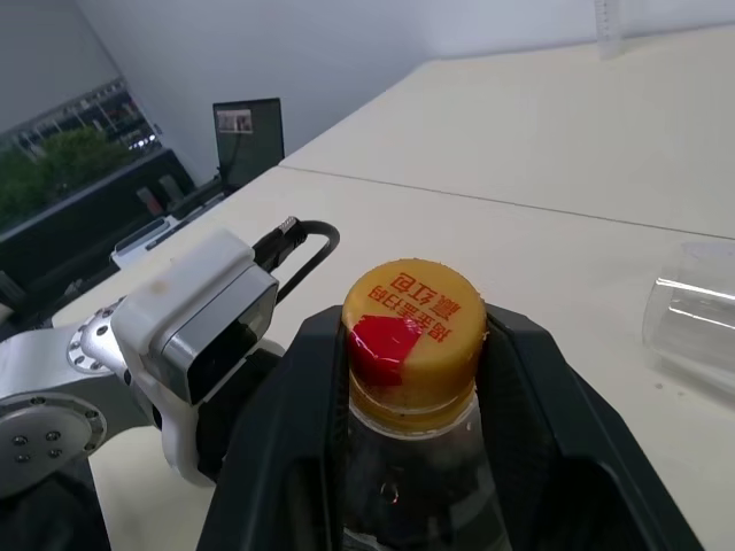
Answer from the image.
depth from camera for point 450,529 11.3 cm.
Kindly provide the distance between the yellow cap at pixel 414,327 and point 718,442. 20.1 cm.
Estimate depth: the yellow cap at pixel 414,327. 8.3 cm.
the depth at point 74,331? 23.3 cm.
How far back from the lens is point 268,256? 16.4 cm.
